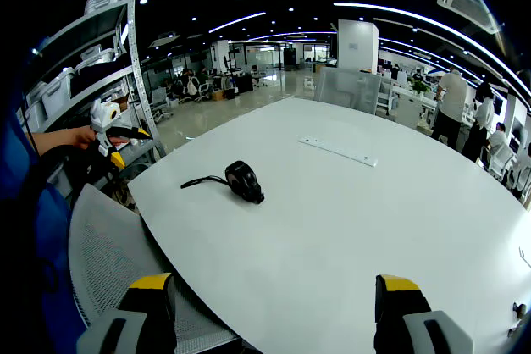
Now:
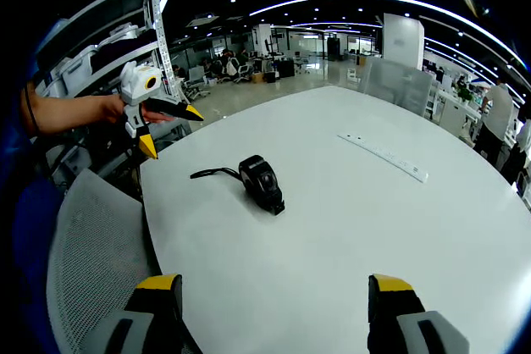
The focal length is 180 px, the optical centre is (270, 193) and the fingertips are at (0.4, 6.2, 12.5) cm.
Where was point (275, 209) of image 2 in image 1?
[257, 199]
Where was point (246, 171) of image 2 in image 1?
[232, 173]
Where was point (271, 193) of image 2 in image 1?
[253, 187]
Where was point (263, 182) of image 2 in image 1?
[247, 179]
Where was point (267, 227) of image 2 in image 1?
[253, 214]
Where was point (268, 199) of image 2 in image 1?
[250, 193]
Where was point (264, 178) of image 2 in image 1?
[247, 175]
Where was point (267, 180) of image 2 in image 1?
[249, 177]
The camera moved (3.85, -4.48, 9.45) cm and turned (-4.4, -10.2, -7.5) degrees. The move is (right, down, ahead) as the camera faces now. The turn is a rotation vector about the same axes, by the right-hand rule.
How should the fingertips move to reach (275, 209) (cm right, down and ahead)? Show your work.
Same point in image 1: (257, 199)
Lens distortion: small
With the camera's turn undone = (257, 199) rotated by (4.4, 10.2, 7.5) degrees = (289, 186)
Disparity in y = 186 − 209 = -23 px
Pixels from centre = 186 − 193 = -7 px
Depth = (focal length × move down − pixels from centre × move ahead) ÷ disparity = (180 × (-4.48) − (-7) × 9.45) ÷ (-23) = (-806.4 − (-66.15)) ÷ (-23) = -740.25 ÷ (-23) = 32.2 cm
Right of the camera = (x − centre x) × depth ÷ focal length = (275 − 270) × 32.2 ÷ 180 = 0.9 cm
Down from the camera = (y − centre y) × depth ÷ focal length = (209 − 193) × 32.2 ÷ 180 = 2.9 cm
From the fingertips = (right, down, depth) − fingertips = (0.9, 2.9, 32.2) − (0.4, 6.2, 12.5) = (0.5, -3.3, 19.7) cm
Between the fingers? no
